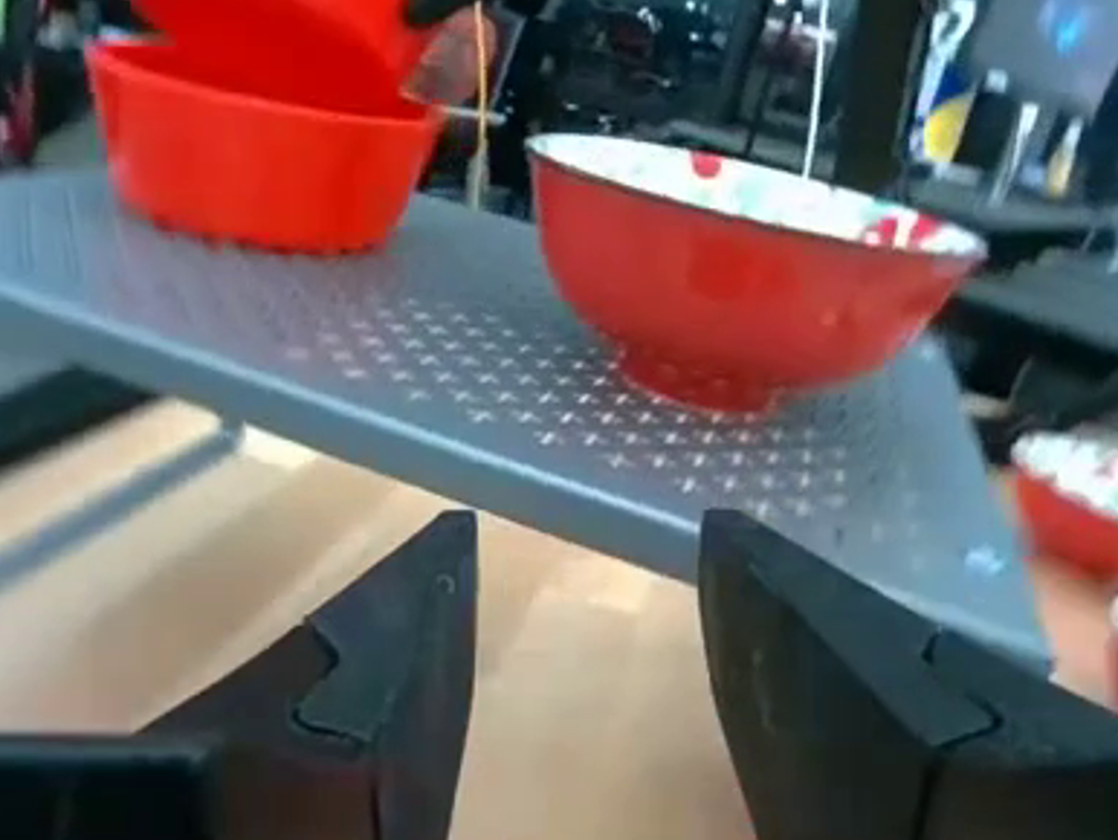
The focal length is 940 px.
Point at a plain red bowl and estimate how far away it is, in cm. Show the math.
Pixel: (265, 160)
Edge pixels: (103, 126), (414, 176)
Size in pixels = sqrt((414 - 103)^2 + (176 - 126)^2) = 315 px
Real size ≈ 10.6 cm
Distance = focal length * real size / size in pixels = 940 * 10.6 / 315 = 31.6 cm
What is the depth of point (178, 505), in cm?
43.9
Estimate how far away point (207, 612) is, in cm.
37.0
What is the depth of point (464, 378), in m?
0.238
